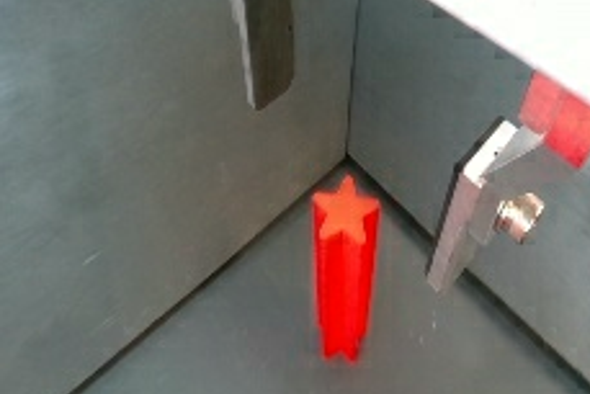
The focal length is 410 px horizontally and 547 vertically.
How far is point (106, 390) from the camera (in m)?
0.272
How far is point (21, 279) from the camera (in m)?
0.248
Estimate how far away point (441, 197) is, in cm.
31.2
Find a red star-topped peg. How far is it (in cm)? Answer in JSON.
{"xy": [343, 220], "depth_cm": 20.5}
